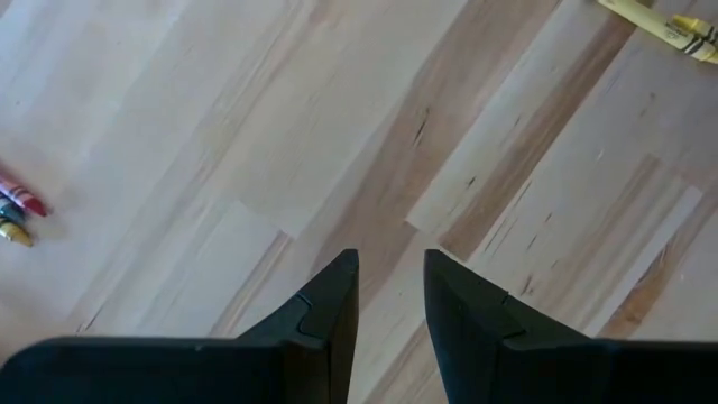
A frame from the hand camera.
Aligning with the yellow crayon at pixel x=687, y=40. Lateral correction? Vertical correction?

17 centimeters to the right and 7 centimeters up

fingertips to the yellow crayon at pixel x=687, y=40, forward component along the gripper's axis only?

13 centimeters

How far ahead of the fingertips, along the approach axis, is the red crayon at pixel x=36, y=207?

11 centimeters

For alignment with the red crayon at pixel x=36, y=207, what lateral step should the arm take?

21 centimeters to the left

